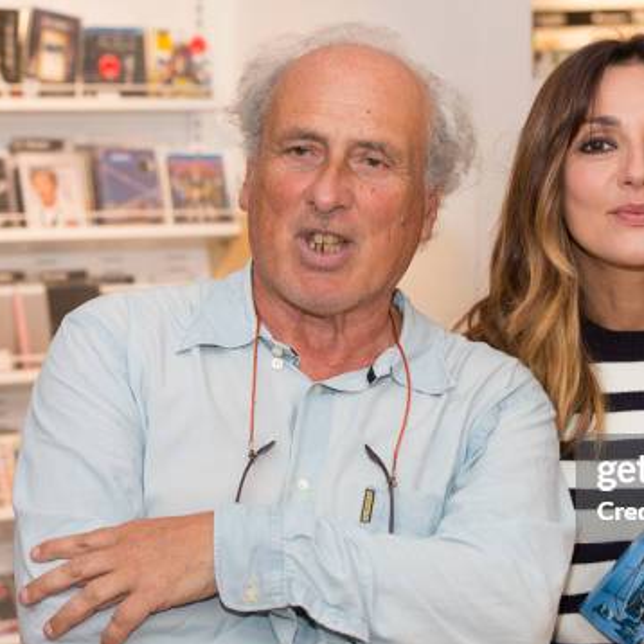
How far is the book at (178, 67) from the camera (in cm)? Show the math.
Endpoints: (167, 30), (167, 94)
Actual size ≈ 21.0 cm
Size in pixels = 94 − 30 = 64 px
Focal length ≈ 1610 px
Depth = focal length × actual size / size in pixels = 1610 × 21.0 / 64 = 528.3 cm
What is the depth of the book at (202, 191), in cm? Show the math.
Endpoints: (198, 152), (198, 221)
Actual size ≈ 22.3 cm
Size in pixels = 221 − 152 = 69 px
Depth = focal length × actual size / size in pixels = 1610 × 22.3 / 69 = 520.3 cm
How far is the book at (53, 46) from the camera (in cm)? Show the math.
Endpoints: (52, 11), (52, 83)
Actual size ≈ 22.6 cm
Size in pixels = 83 − 11 = 72 px
Depth = focal length × actual size / size in pixels = 1610 × 22.6 / 72 = 505.4 cm
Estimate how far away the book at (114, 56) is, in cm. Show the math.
Endpoints: (81, 56), (145, 56)
Actual size ≈ 20.7 cm
Size in pixels = 145 − 81 = 64 px
Depth = focal length × actual size / size in pixels = 1610 × 20.7 / 64 = 520.7 cm
